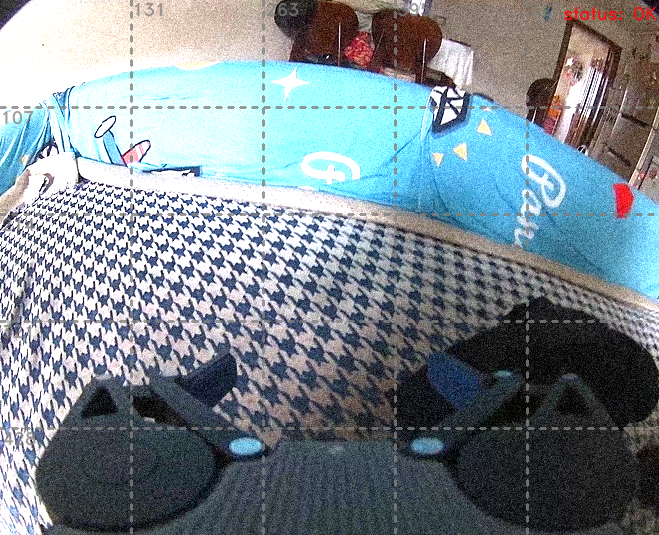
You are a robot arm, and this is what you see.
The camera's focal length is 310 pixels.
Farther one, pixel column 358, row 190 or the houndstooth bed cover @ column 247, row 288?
pixel column 358, row 190
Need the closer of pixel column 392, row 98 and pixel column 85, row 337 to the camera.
pixel column 85, row 337
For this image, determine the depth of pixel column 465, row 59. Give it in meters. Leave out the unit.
1.310
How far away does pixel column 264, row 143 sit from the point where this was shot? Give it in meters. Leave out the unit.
0.365
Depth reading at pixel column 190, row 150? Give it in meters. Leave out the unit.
0.380
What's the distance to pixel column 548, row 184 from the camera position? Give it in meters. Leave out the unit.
0.326
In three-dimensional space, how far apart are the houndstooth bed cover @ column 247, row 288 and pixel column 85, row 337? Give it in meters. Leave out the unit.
0.168
